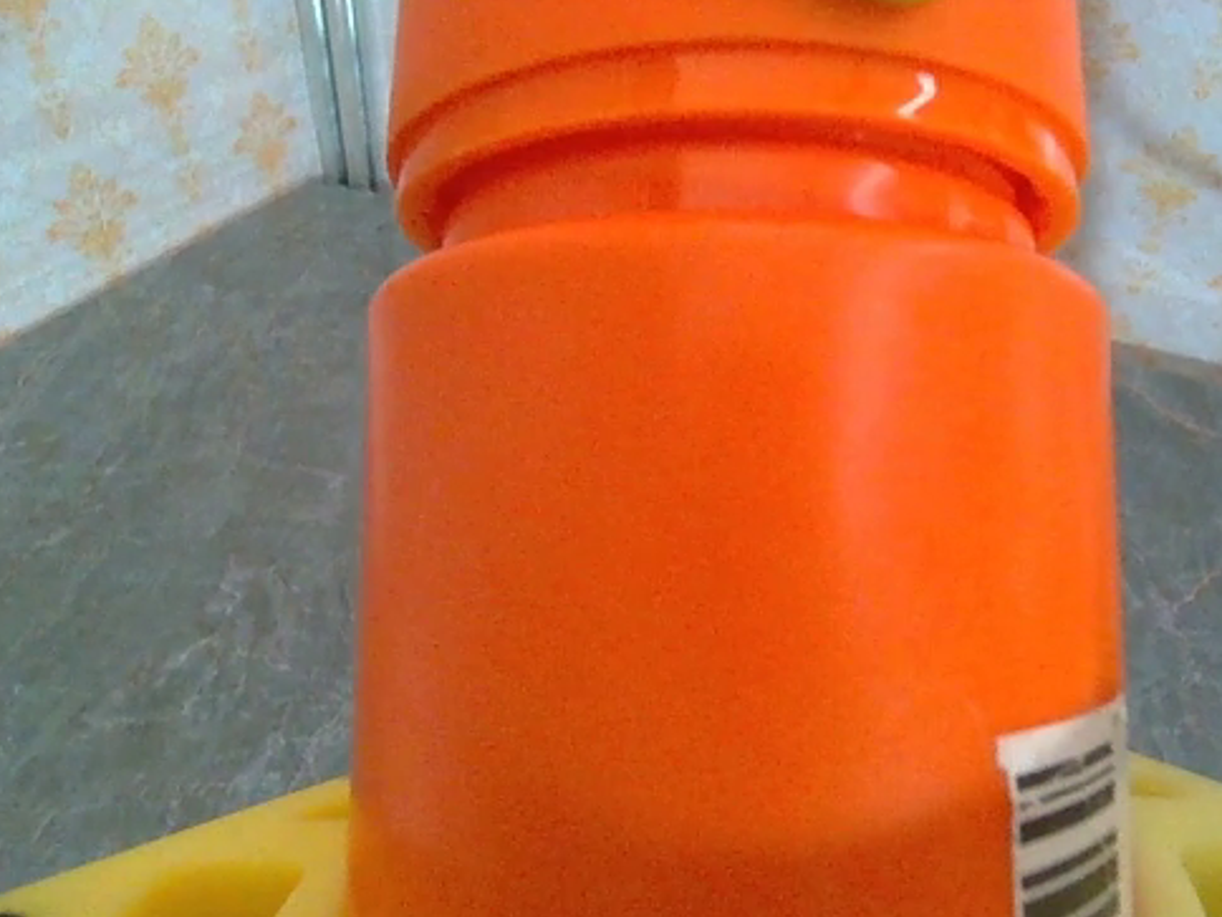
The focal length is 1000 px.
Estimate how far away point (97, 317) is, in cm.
52.6
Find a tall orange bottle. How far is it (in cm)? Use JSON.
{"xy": [743, 660], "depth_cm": 4.7}
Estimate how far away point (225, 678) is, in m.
0.345
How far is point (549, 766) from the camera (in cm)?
4.9
